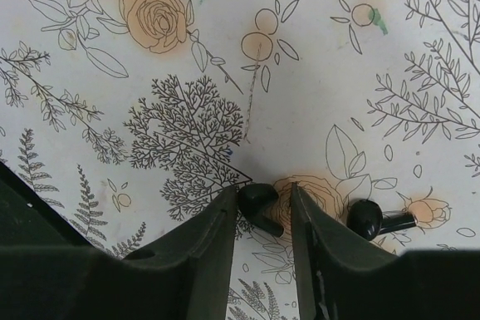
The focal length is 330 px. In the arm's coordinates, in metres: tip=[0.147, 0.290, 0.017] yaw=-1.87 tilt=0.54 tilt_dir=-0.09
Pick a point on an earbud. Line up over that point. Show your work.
Earbud: at (255, 197)
Spot straight below the gripper: (263, 193)
Error right in the image ≈ -0.003 m
Error up in the image ≈ -0.001 m
Image right, in the arm's axes = (cos(yaw), sin(yaw)) = (cos(-1.87), sin(-1.87)) = (-0.295, -0.956)
Image up, in the arm's axes = (-sin(yaw), cos(yaw)) = (0.956, -0.295)
Move = error right * image right + error up * image up = -0.003 * (-0.295, -0.956) + (-0.001) * (0.956, -0.295) = (0.000, 0.003) m
Goal = tip + move = (0.147, 0.290) + (0.000, 0.003) = (0.147, 0.293) m
Length of the move = sqrt(0.000^2 + 0.003^2) = 0.003 m
Lined up already (within 0.02 m)? 0.003 < 0.02, so yes
